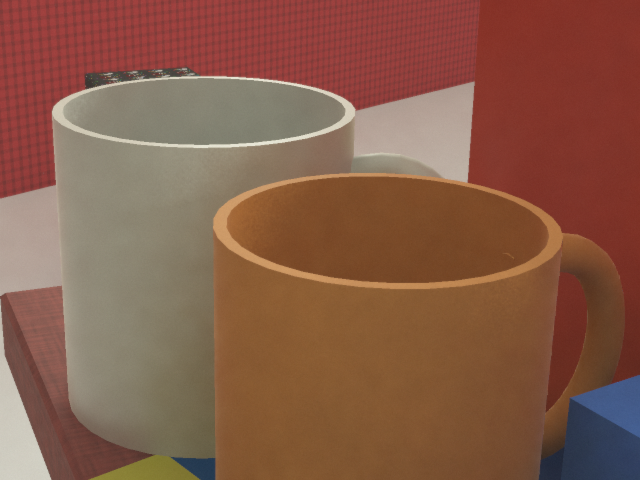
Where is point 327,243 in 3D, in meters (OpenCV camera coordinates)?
(0.002, 0.001, 0.297)

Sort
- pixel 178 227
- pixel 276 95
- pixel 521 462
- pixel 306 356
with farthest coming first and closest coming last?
pixel 276 95, pixel 178 227, pixel 521 462, pixel 306 356

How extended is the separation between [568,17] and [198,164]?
11.0 cm

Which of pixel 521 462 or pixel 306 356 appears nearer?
pixel 306 356

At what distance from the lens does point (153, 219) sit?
31.3 cm

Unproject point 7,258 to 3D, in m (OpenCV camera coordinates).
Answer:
(-0.649, 0.038, 2.381)

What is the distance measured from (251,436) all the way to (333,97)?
14.6cm

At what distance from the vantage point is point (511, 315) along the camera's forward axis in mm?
234

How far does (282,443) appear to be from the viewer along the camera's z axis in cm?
24.2

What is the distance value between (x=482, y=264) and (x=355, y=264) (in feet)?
0.111

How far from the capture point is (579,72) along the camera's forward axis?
1.042ft

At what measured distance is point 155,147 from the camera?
12.02 inches

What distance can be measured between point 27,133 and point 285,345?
8.650 feet

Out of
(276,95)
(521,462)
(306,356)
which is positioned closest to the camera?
(306,356)

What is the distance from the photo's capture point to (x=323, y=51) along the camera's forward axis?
3.483 metres

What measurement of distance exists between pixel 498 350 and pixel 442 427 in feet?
0.064

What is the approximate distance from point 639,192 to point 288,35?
3102mm

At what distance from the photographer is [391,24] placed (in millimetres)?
3695

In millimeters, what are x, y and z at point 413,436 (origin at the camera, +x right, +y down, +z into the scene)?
(19, 40, 234)

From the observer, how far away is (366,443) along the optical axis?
0.235m

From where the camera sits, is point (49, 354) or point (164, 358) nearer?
point (164, 358)

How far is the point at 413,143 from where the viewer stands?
3310mm

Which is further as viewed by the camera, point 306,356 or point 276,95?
point 276,95
